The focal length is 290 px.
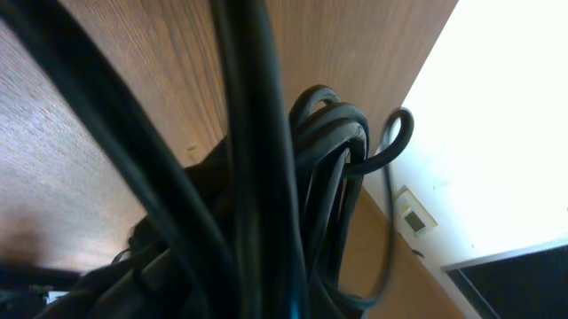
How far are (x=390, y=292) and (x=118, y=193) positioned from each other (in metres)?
0.863

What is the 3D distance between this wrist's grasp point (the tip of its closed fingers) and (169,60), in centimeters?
23.0

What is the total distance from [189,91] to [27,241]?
28.7 centimetres

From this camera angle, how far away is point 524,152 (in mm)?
453

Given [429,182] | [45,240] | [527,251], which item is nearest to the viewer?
[45,240]

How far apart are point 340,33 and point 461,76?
27.2cm

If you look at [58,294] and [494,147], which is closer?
[58,294]

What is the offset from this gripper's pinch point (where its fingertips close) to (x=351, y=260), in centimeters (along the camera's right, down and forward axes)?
(22.4, 30.3, 86.3)

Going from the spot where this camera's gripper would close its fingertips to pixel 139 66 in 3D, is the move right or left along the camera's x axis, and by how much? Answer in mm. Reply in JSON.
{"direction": "left", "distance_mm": 125}

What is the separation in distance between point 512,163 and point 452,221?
0.263 meters

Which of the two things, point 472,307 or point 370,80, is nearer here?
point 370,80

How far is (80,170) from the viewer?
1.014ft

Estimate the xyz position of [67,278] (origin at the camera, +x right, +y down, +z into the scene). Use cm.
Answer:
(-36.6, 20.0, 48.1)

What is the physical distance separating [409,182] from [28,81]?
0.794m

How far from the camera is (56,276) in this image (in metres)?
0.459

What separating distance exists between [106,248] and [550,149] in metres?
0.703

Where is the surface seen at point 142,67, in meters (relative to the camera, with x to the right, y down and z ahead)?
(-0.125, -0.081, 0.252)

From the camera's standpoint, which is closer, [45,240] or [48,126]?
[48,126]

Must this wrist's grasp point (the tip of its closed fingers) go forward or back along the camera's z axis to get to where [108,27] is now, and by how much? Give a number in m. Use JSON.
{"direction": "forward", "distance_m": 0.115}

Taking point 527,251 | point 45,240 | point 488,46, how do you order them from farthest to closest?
point 527,251 → point 488,46 → point 45,240

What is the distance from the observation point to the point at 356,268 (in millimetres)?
948

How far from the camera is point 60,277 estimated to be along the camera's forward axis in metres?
0.467

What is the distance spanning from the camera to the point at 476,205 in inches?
23.74

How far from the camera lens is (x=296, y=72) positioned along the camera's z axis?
369mm

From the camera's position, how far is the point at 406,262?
95.2cm

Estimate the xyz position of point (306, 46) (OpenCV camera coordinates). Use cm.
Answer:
(2.6, -13.5, 34.1)

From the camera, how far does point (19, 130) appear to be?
239 mm
